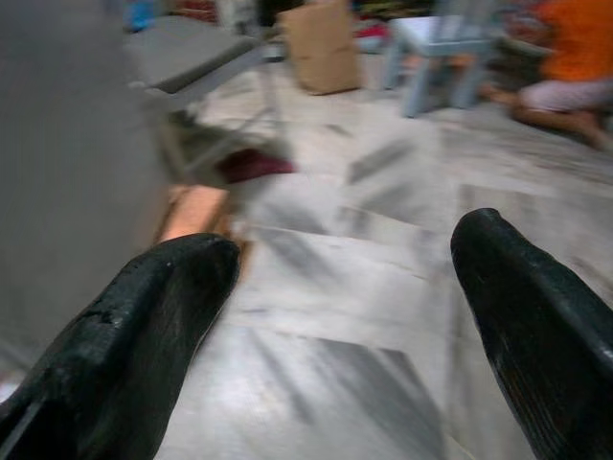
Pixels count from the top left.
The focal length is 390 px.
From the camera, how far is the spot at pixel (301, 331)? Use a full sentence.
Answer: The camera sees the spot at pixel (301, 331) at a depth of 34.9 in.
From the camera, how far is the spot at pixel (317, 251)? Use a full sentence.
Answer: The camera sees the spot at pixel (317, 251) at a depth of 40.8 in.
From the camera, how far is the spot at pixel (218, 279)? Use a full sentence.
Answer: The camera sees the spot at pixel (218, 279) at a depth of 3.7 in.
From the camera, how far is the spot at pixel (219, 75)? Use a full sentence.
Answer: The camera sees the spot at pixel (219, 75) at a depth of 37.1 in.
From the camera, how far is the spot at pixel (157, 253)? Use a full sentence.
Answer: The camera sees the spot at pixel (157, 253) at a depth of 3.0 in.
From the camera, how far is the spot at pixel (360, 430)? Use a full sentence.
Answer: The camera sees the spot at pixel (360, 430) at a depth of 29.8 in.
